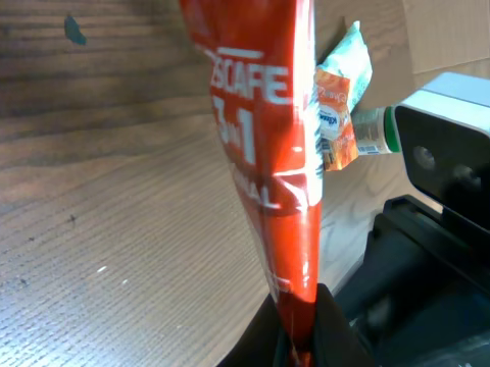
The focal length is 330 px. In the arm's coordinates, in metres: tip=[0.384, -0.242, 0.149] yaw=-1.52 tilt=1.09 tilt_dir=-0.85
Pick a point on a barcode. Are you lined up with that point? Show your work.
Barcode: pixel (369, 149)
Where the gripper would land if it went straight down: (56, 262)
Error right in the image ≈ 0.360 m
Error up in the image ≈ 0.129 m
Image right, in the arm's axes = (cos(yaw), sin(yaw)) = (cos(-1.52), sin(-1.52)) = (0.051, -0.999)
Image up, in the arm's axes = (-sin(yaw), cos(yaw)) = (0.999, 0.051)
Move = error right × image right + error up × image up = 0.360 × (0.051, -0.999) + 0.129 × (0.999, 0.051) = (0.147, -0.353) m
New position = tip + move = (0.384, -0.242) + (0.147, -0.353) = (0.531, -0.595) m
Distance to move = √(0.147² + (-0.353)²) = 0.382 m
Lined up (within 0.02 m)? 0.382 ≥ 0.02, so no
